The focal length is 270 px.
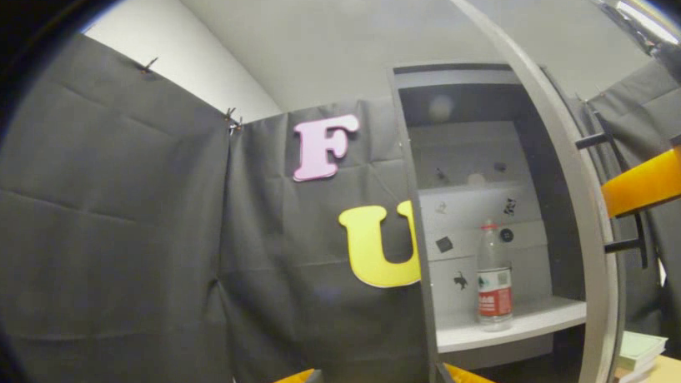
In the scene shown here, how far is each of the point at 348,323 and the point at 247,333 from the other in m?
0.405

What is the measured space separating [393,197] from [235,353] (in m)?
0.897

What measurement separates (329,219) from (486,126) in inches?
25.13

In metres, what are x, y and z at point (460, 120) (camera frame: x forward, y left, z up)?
(0.769, -0.368, 0.275)

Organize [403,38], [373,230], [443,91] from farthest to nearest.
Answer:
[403,38], [373,230], [443,91]

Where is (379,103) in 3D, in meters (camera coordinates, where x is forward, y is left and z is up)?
(0.996, -0.140, 0.398)

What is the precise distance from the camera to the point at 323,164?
966 mm

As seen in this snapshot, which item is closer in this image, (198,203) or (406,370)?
(406,370)

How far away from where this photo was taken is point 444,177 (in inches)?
30.23

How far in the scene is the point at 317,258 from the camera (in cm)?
83.8

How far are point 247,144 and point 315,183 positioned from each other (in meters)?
0.424

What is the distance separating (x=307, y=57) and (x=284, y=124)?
4.597 ft

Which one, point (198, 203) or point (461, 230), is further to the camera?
point (198, 203)

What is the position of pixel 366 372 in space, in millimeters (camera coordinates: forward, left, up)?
(655, -62, -641)

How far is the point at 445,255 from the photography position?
68.2 centimetres

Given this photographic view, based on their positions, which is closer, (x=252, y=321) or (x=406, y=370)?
(x=406, y=370)

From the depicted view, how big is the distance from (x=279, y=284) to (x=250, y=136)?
2.395 ft

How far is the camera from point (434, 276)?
0.671m

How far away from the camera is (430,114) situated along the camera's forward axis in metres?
0.733

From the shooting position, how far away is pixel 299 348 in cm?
74.7

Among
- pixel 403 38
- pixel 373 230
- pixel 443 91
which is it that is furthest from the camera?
pixel 403 38

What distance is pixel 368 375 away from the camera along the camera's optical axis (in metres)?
0.649

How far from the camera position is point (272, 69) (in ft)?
7.142
